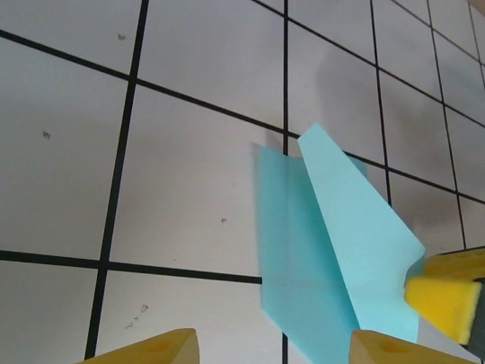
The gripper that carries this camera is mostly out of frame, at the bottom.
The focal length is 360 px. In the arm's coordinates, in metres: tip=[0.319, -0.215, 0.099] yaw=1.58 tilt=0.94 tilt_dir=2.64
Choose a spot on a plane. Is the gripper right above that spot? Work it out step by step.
Plane: at (341, 244)
Spot straight below the gripper: (164, 341)
Error right in the picture ≈ 0.094 m
Error up in the picture ≈ 0.055 m
Picture right, in the arm's axes = (cos(yaw), sin(yaw)) = (cos(1.58), sin(1.58)) = (-0.009, 1.000)
Picture up, in the arm's axes = (-sin(yaw), cos(yaw)) = (-1.000, -0.009)
Move = error right * picture right + error up * picture up = 0.094 * (-0.009, 1.000) + 0.055 * (-1.000, -0.009) = (-0.056, 0.094) m
New position = tip + move = (0.319, -0.215) + (-0.056, 0.094) = (0.263, -0.121) m
Distance to move = sqrt((-0.056)^2 + 0.094^2) = 0.109 m
Lined up (within 0.02 m)? 0.109 >= 0.02, so no
